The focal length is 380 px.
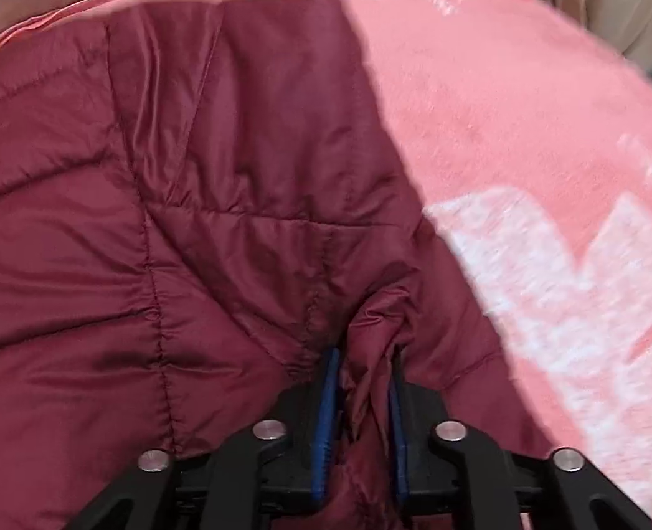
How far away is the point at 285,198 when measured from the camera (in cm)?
15.3

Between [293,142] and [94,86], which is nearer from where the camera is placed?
[293,142]

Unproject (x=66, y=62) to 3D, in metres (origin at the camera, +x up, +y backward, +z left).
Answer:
(0.124, -0.175, 0.167)

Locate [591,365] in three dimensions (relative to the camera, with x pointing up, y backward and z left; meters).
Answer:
(-0.056, -0.165, -0.141)

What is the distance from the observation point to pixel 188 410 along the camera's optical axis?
0.142 metres

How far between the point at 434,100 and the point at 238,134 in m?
0.204

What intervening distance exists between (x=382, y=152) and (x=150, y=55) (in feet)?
0.457

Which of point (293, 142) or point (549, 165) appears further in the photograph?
point (549, 165)

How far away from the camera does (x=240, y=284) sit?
15.5 centimetres

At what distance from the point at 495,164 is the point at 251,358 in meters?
0.209

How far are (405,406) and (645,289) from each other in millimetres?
220

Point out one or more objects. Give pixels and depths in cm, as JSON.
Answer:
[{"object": "pink blanket", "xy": [548, 114], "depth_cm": 29.6}]

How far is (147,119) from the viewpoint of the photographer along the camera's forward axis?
169 mm

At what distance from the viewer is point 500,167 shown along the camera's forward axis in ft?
0.804

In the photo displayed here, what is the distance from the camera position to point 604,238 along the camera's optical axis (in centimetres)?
21.4

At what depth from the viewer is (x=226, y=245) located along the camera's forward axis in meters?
0.156

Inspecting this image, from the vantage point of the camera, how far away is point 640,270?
199 millimetres

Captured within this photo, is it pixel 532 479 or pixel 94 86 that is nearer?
pixel 532 479
